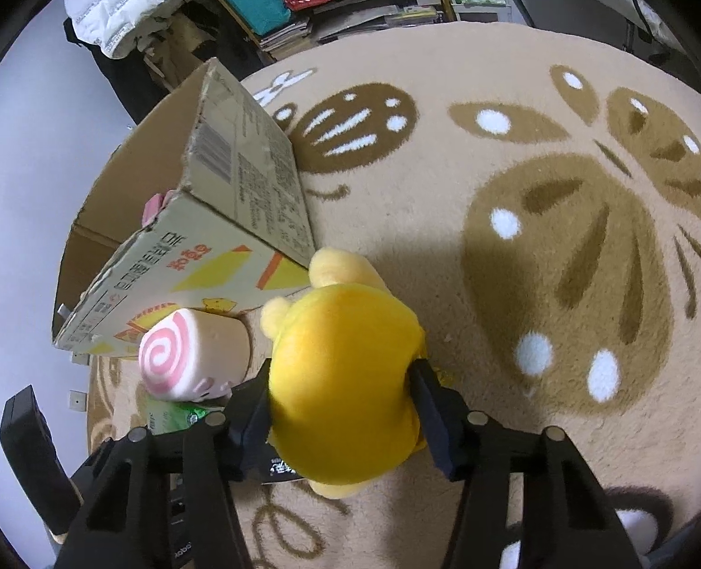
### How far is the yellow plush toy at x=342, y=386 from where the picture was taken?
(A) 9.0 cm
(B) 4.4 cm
A

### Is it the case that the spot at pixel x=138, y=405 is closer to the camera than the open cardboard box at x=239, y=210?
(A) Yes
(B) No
B

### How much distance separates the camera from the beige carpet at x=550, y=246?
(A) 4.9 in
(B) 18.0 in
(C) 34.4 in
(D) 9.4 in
A

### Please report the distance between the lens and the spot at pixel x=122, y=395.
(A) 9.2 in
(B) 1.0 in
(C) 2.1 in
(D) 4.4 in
A

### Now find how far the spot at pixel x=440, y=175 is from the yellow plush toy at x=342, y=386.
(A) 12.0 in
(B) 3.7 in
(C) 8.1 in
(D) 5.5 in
D

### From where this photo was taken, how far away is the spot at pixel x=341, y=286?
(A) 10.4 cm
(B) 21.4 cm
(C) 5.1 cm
A

